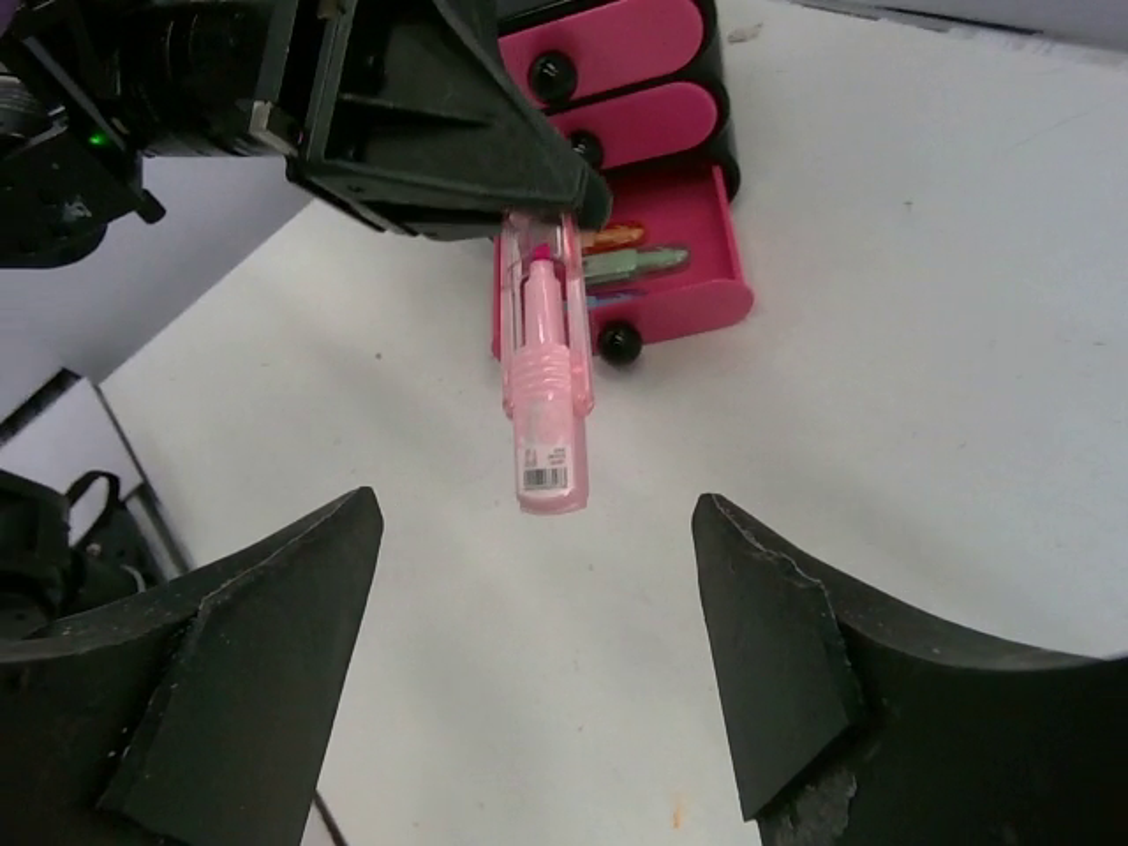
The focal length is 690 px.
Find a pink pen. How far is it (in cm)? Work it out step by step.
Location: (547, 342)
Opposite edges: (538, 218), (554, 513)
Span in the image = √((554 − 538)² + (513 − 218)²) = 295 px
Physical span ≈ 8.9 cm
Distance = focal length × physical span / span in the image = 690 × 8.9 / 295 = 20.8 cm
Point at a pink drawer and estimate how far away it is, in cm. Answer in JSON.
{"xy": [667, 118], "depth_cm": 44.5}
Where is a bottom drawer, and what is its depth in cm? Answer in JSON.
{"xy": [679, 201], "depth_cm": 52.1}
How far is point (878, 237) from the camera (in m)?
0.464
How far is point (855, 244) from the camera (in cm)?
46.7
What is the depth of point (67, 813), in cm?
6.1
